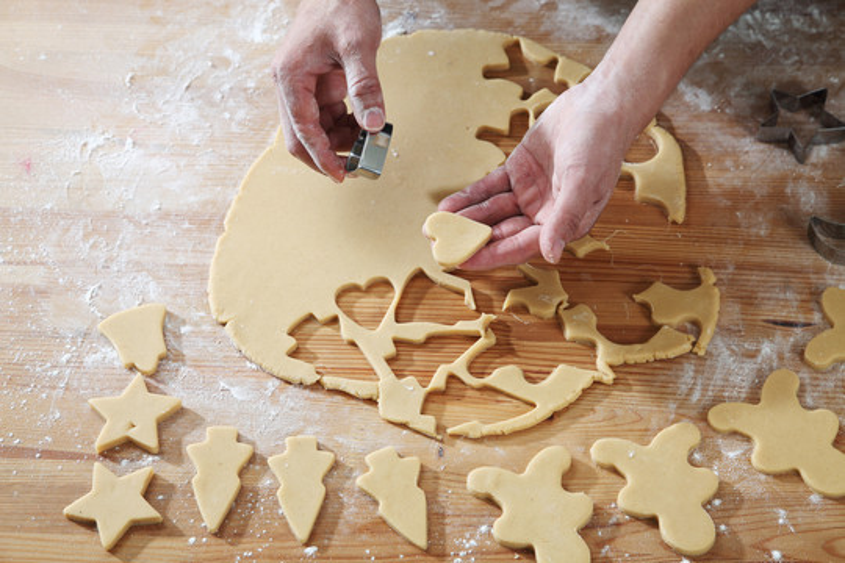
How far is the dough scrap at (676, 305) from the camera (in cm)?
84.4
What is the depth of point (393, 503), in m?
0.777
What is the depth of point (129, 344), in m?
0.844
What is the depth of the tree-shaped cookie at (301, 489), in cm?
78.3
